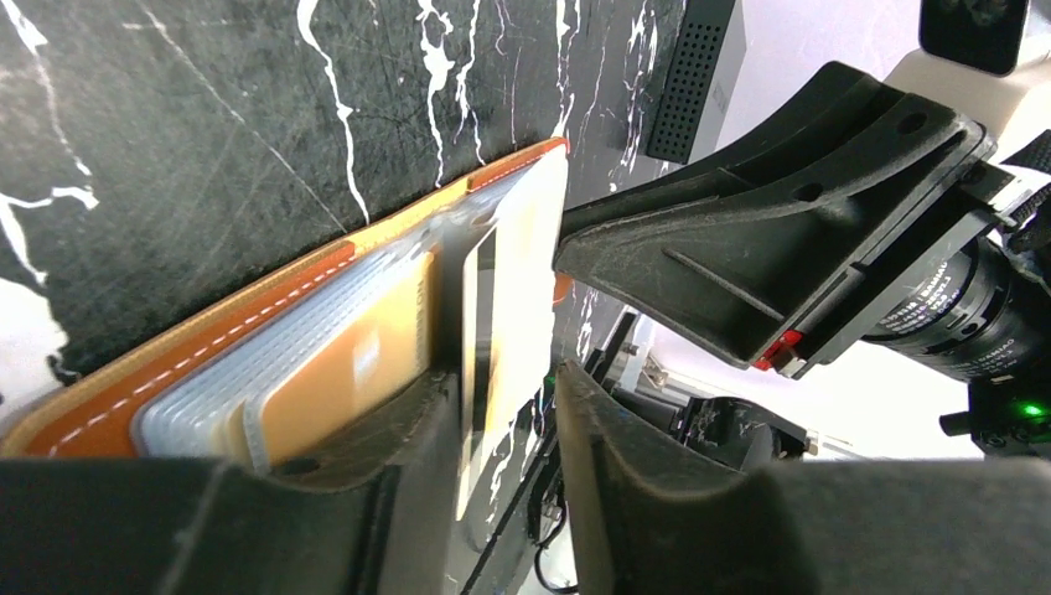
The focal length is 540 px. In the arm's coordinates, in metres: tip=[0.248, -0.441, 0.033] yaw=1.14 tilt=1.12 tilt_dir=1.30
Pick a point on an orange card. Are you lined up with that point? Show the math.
Orange card: at (335, 372)
Going straight down, the gripper lands at: (497, 362)
Error right in the picture ≈ -0.049 m
Error up in the picture ≈ 0.045 m
Picture right, in the arm's axes = (cos(yaw), sin(yaw)) = (cos(1.14), sin(1.14)) = (0.418, 0.909)
Picture up, in the arm's axes = (-sin(yaw), cos(yaw)) = (-0.909, 0.418)
Move = error right * picture right + error up * picture up = -0.049 * (0.418, 0.909) + 0.045 * (-0.909, 0.418) = (-0.061, -0.026) m
New position = tip + move = (0.248, -0.441) + (-0.061, -0.026) = (0.187, -0.467) m
Distance to move = sqrt((-0.061)^2 + (-0.026)^2) = 0.066 m
Lined up (within 0.02 m)? 0.066 >= 0.02, so no
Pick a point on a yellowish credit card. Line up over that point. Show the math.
Yellowish credit card: at (508, 285)
Going straight down, the gripper lands at: (497, 362)
Error right in the picture ≈ 0.009 m
Error up in the picture ≈ 0.021 m
Picture right, in the arm's axes = (cos(yaw), sin(yaw)) = (cos(1.14), sin(1.14)) = (0.418, 0.909)
Picture up, in the arm's axes = (-sin(yaw), cos(yaw)) = (-0.909, 0.418)
Move = error right * picture right + error up * picture up = 0.009 * (0.418, 0.909) + 0.021 * (-0.909, 0.418) = (-0.015, 0.017) m
New position = tip + move = (0.248, -0.441) + (-0.015, 0.017) = (0.233, -0.424) m
Distance to move = sqrt((-0.015)^2 + 0.017^2) = 0.023 m
Lined up already (within 0.02 m)? 0.023 >= 0.02, so no
